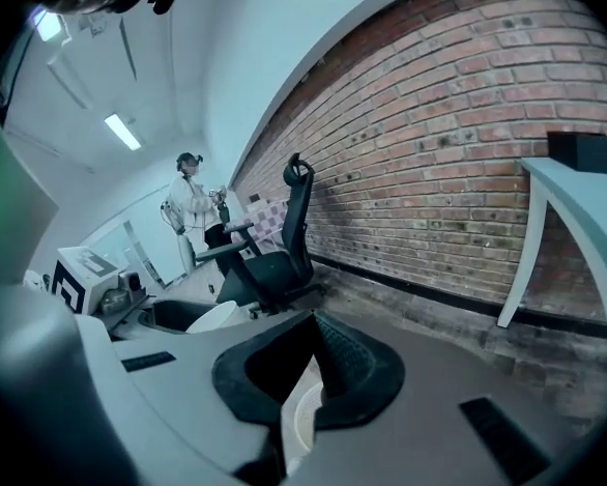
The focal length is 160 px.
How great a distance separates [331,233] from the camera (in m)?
1.255

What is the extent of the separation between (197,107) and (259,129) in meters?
2.594

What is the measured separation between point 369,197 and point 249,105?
1204mm

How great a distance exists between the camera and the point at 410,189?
22.90 inches

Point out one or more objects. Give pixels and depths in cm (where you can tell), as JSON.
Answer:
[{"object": "bin", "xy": [299, 419]}, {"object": "person", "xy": [193, 213], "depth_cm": 127.9}]

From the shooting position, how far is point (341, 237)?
1184mm

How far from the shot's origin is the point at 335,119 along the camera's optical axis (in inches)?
26.71

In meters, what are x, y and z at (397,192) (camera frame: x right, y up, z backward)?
(0.444, 0.239, -0.644)

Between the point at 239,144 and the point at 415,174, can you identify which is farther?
the point at 239,144

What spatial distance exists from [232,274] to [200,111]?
3.531 m

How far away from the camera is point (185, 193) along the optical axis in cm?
122.6

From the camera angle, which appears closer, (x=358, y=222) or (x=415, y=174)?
(x=415, y=174)

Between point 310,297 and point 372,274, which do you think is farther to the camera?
point 310,297

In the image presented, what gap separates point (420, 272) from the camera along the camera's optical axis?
74.8cm

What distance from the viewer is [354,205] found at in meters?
0.910

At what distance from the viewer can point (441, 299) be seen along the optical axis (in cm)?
68.0

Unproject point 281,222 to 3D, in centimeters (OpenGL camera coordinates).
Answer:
(-21.6, 19.8, -148.8)

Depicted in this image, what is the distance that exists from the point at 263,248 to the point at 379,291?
1970mm
